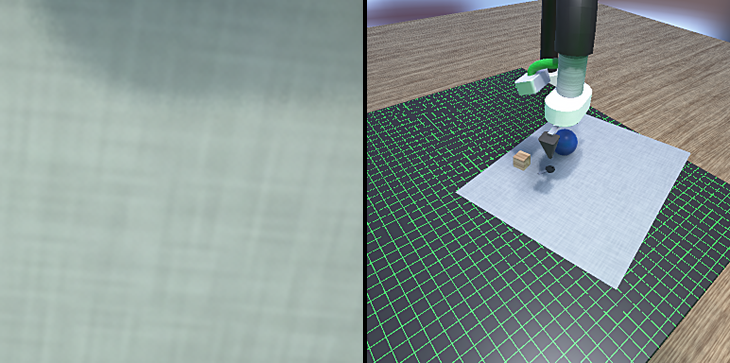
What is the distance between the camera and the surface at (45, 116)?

I'd estimate 7.3 inches.

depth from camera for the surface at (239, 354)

8.8 inches or so.

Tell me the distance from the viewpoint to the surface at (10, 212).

It's about 7.7 inches away.

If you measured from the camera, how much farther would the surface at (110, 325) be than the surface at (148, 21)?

Around 1.4 inches, I think.

